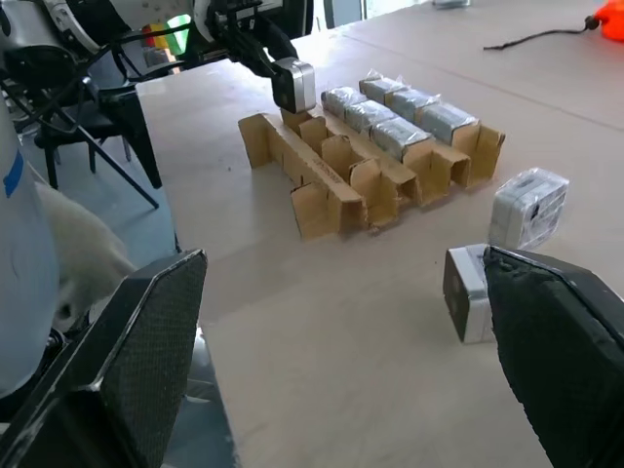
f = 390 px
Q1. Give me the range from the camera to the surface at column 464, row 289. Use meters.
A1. around 0.191 meters

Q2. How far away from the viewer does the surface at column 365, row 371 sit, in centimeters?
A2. around 20.3 centimeters

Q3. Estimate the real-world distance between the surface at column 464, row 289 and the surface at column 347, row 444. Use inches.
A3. around 3.6 inches

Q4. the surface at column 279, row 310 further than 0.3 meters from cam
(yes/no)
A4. no

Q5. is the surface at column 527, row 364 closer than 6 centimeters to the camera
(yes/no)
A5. no

